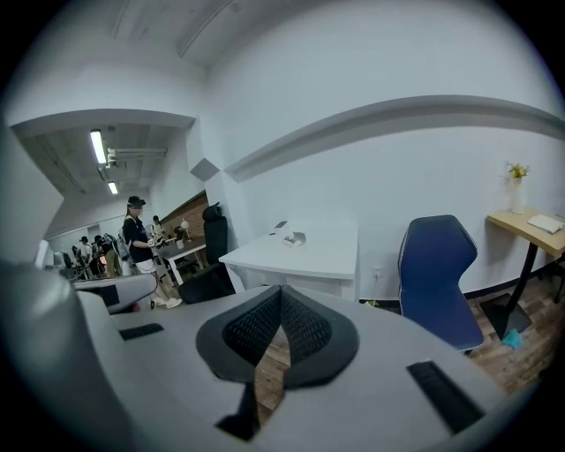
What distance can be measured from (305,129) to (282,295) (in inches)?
34.36

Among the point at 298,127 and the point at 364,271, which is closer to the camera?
the point at 298,127

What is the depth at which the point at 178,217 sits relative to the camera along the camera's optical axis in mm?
2314

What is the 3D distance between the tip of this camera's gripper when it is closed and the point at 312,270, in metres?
0.405

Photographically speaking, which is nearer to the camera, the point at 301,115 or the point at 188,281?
the point at 301,115

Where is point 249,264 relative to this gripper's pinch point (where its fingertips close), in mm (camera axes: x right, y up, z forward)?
(-168, -148, 540)

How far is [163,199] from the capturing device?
2.556m

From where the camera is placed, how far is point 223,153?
106.7 cm

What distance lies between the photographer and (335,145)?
73.0 centimetres

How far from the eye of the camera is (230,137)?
3.194ft

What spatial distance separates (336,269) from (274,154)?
0.915 m

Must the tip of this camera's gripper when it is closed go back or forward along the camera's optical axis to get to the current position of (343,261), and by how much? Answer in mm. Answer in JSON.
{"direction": "forward", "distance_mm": 365}

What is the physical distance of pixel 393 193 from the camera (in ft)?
2.104

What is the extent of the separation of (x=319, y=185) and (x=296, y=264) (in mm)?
569

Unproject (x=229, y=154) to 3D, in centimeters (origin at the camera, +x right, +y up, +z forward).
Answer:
(-47.8, 61.0, 103.6)

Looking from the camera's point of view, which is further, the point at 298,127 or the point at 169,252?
the point at 169,252

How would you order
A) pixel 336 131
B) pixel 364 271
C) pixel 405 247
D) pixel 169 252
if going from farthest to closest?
1. pixel 169 252
2. pixel 364 271
3. pixel 336 131
4. pixel 405 247

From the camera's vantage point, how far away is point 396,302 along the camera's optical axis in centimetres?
75.2

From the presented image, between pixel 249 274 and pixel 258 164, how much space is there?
113.2 cm

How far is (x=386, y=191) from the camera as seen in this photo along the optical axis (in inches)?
25.96

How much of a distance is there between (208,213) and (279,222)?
0.681 meters

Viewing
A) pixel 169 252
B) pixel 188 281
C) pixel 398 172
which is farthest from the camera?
pixel 169 252

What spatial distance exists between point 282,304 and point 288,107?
97.9 centimetres

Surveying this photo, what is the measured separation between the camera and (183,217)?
2180mm

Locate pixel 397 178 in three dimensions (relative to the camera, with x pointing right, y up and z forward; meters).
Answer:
(0.652, 0.264, 0.604)

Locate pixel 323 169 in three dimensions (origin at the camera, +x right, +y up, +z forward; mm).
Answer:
(260, 366, 816)

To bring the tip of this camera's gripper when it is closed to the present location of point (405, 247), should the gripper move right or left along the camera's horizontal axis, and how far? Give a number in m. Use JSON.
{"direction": "right", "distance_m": 0.560}
